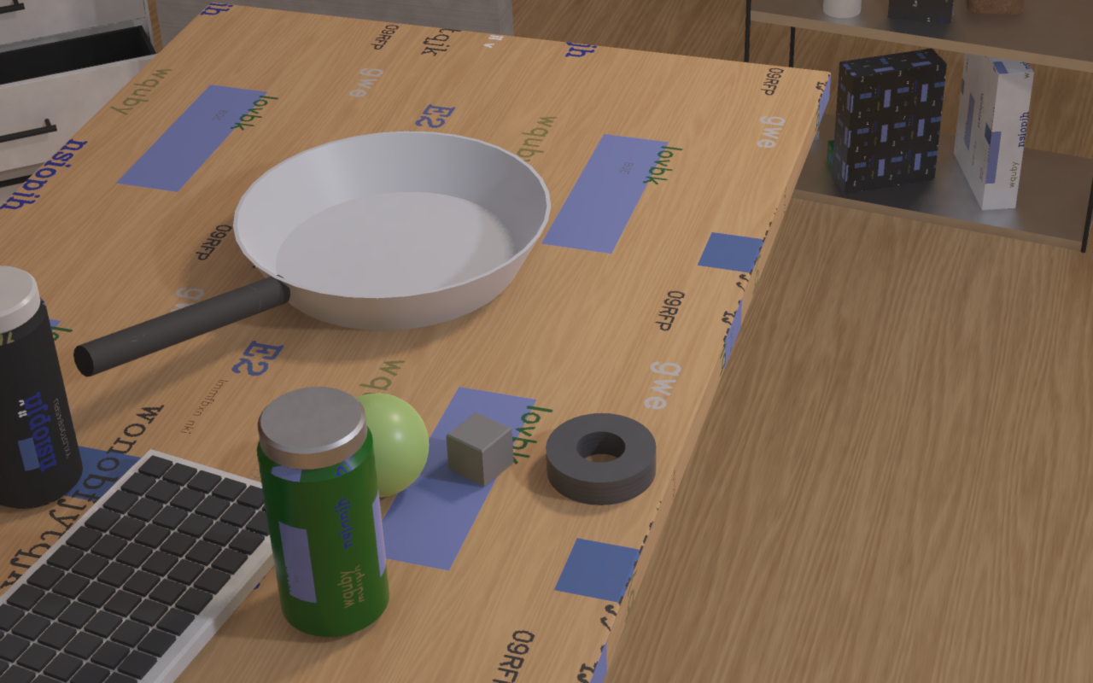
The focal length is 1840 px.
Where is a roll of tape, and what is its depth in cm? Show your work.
Location: (605, 475)
Edges: (546, 459), (655, 459)
Span in the image = 655 - 546 = 109 px
True span ≈ 7.0 cm
Depth = focal length · true span / span in the image = 1840 · 7.0 / 109 = 118.2 cm
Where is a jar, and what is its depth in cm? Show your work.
Location: (323, 510)
Edges: (307, 388), (338, 636)
Span in the image = √((338 - 307)² + (636 - 388)²) = 250 px
True span ≈ 15.1 cm
Depth = focal length · true span / span in the image = 1840 · 15.1 / 250 = 111.1 cm
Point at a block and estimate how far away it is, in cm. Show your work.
Location: (480, 449)
Edges: (449, 433), (511, 464)
Span in the image = √((511 - 449)² + (464 - 433)²) = 69 px
True span ≈ 4.7 cm
Depth = focal length · true span / span in the image = 1840 · 4.7 / 69 = 125.3 cm
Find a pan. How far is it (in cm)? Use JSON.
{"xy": [366, 240], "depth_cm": 143.8}
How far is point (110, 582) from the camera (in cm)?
111.0
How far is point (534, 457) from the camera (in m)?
1.221
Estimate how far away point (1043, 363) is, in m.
2.729
